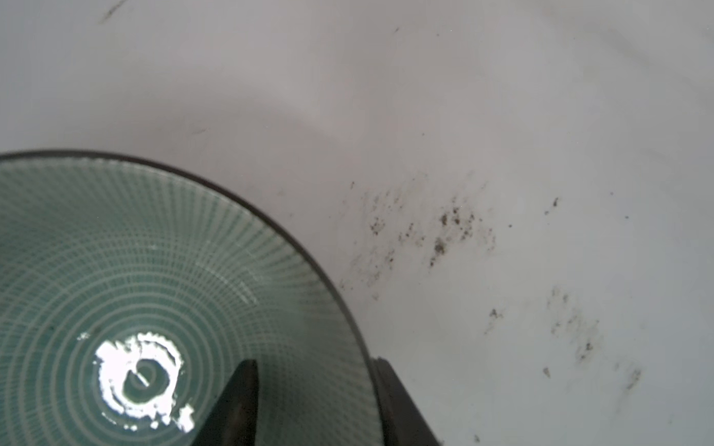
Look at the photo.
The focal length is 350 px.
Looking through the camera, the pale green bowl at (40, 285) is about 7.4 centimetres away.
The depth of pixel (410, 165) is 13.2 centimetres.
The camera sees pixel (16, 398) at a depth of 7.7 centimetres.
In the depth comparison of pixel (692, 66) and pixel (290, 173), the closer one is pixel (290, 173).
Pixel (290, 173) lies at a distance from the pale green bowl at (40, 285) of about 7.4 centimetres.
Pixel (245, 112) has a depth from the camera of 11.4 centimetres.
